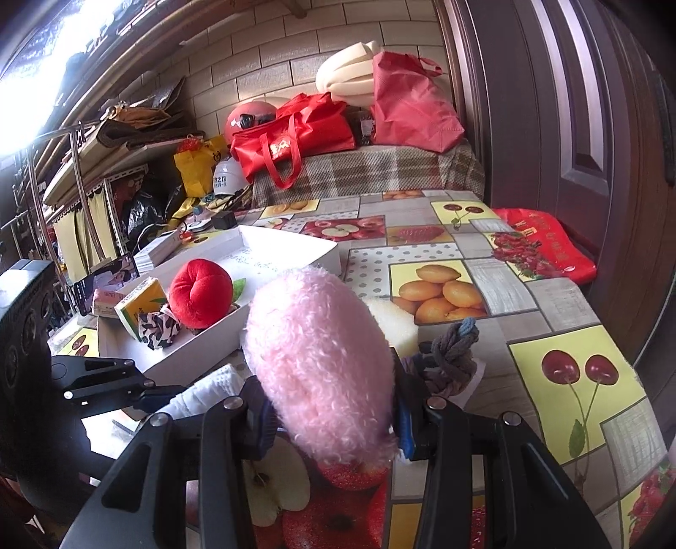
The nearer to the camera, of pixel (529, 362) and pixel (424, 134), is pixel (529, 362).
Pixel (278, 251) lies at roughly sixteen inches from the camera.
Measured from the camera, pixel (369, 85) is twenty-five inches away.
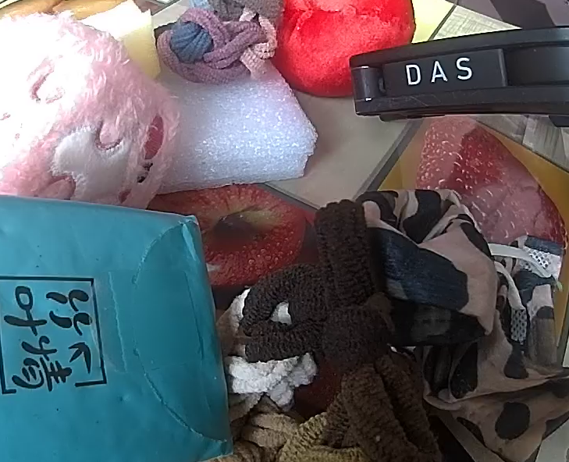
The nearer to the camera, of pixel (46, 368) and pixel (360, 0), is pixel (46, 368).
Pixel (450, 300) lies at roughly four inches from the camera.
Measured from the camera, pixel (189, 175) is six inches away.
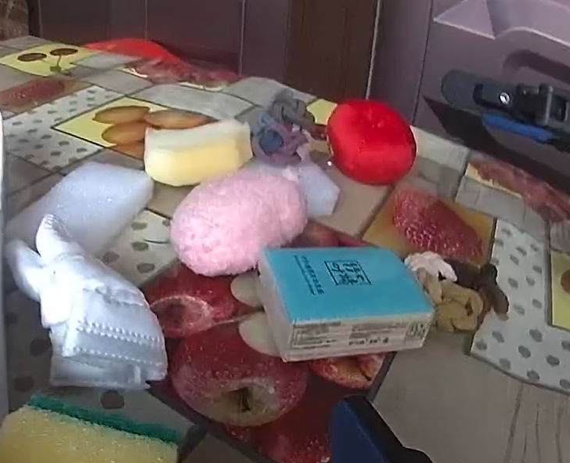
The nearer to the camera, of pixel (27, 350) and pixel (362, 77), is pixel (27, 350).
Pixel (267, 15) lies at roughly thirty inches from the camera.
Measured from the camera, pixel (555, 261) is thirteen inches away.
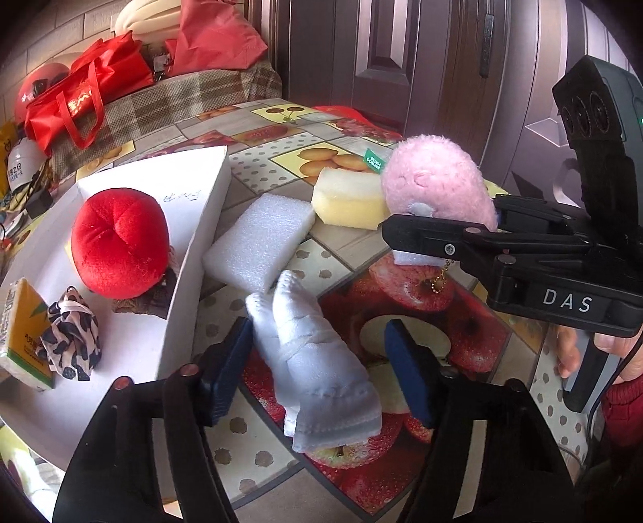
The nearer to the camera, of pixel (394, 451) and pixel (194, 139), is pixel (394, 451).
Pixel (372, 356) lies at roughly five inches from the camera.
Measured from the camera, pixel (327, 123) is sixteen inches away.
